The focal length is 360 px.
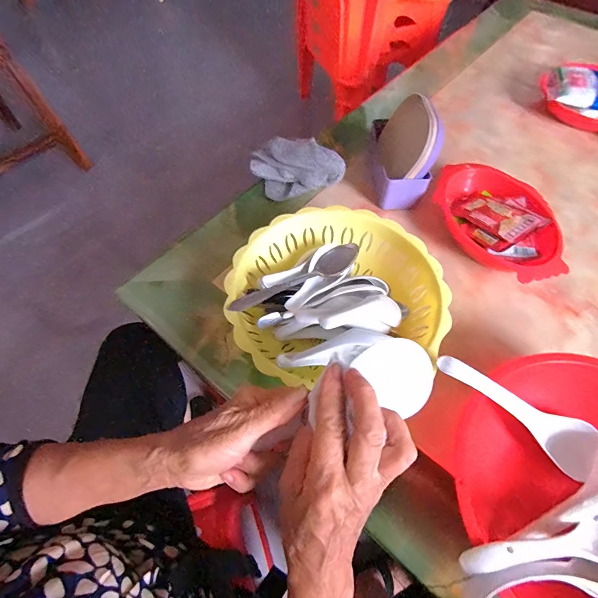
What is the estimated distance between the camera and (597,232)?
1.760 ft

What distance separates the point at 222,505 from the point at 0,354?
129.8cm

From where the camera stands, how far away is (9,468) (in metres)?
0.274

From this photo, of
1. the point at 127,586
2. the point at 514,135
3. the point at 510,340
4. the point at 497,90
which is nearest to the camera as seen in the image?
the point at 127,586

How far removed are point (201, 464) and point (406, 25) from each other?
1.319m

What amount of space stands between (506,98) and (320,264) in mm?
592

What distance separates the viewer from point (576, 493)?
0.340 meters

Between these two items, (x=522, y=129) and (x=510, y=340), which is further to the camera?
(x=522, y=129)

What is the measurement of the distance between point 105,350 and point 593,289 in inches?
28.09

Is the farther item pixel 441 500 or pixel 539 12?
pixel 539 12

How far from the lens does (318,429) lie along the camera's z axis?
245 millimetres

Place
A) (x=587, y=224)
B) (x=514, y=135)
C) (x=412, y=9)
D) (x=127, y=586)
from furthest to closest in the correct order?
1. (x=412, y=9)
2. (x=514, y=135)
3. (x=587, y=224)
4. (x=127, y=586)

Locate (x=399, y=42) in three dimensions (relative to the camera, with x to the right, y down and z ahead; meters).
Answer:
(0.314, -0.804, 1.129)

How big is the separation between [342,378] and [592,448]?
296 mm

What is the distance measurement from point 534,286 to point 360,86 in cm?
99.5

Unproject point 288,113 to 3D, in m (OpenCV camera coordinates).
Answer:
(-0.051, -0.871, 1.694)

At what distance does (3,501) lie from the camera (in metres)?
0.267

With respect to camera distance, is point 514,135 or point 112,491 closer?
point 112,491

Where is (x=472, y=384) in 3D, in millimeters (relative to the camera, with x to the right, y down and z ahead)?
(163, 81, 339)

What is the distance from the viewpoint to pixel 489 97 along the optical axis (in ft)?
2.369

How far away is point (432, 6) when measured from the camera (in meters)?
1.065

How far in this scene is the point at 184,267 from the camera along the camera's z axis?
1.687 ft

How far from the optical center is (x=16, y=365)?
1.397 metres
